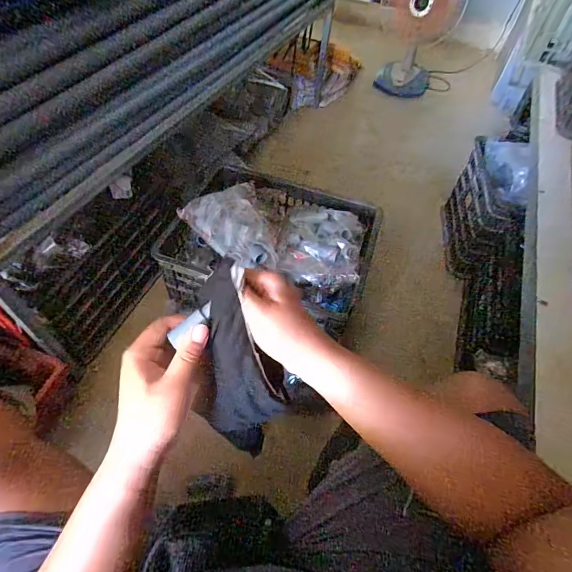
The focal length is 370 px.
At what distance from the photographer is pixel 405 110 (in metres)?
2.142

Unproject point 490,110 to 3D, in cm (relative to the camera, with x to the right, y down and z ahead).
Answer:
(108.6, -93.7, 199.9)

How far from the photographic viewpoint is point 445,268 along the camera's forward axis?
125.3 centimetres

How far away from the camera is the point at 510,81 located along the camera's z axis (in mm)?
1872

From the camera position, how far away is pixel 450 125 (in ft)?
6.975

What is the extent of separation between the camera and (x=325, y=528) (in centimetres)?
44.2

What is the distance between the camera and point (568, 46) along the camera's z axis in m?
1.088

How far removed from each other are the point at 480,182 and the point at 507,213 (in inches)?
7.71

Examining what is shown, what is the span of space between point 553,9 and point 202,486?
4.861 ft

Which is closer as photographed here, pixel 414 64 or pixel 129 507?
pixel 129 507

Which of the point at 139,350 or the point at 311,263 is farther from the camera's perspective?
the point at 311,263

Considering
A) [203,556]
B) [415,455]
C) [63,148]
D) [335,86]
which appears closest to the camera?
[415,455]

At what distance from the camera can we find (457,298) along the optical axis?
112.3 centimetres

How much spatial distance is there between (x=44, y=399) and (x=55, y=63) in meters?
0.638

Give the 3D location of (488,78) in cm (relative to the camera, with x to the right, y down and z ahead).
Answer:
(105.4, -108.1, 195.4)

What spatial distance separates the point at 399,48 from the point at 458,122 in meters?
0.516

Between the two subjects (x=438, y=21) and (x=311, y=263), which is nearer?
(x=311, y=263)

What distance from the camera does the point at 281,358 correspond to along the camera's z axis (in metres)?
0.363

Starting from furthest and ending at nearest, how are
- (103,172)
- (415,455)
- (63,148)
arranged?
(103,172)
(63,148)
(415,455)

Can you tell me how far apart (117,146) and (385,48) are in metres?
1.800

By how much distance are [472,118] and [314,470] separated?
2206 millimetres

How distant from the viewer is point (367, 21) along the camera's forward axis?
6.306ft

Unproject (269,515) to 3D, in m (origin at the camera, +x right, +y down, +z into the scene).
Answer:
(-0.022, 0.295, 0.471)
